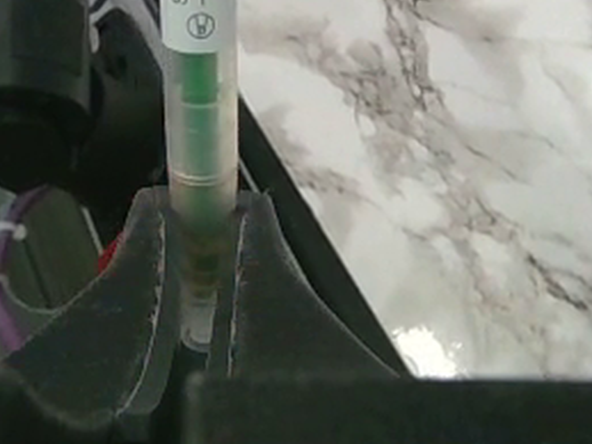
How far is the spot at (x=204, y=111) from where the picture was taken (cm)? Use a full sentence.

The spot at (x=204, y=111) is at a depth of 11.9 cm.

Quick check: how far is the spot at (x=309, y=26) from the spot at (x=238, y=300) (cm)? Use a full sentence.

The real-world distance between the spot at (x=309, y=26) and the spot at (x=238, y=300) is approximately 37.3 cm.

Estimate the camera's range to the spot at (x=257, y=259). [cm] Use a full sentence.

The camera sees the spot at (x=257, y=259) at a depth of 11.1 cm.

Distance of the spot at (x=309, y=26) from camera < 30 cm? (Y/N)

N

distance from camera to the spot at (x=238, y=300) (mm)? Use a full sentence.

Measured from the camera, the spot at (x=238, y=300) is 98 mm away.

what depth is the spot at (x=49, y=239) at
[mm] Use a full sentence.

The spot at (x=49, y=239) has a depth from the camera of 503 mm.

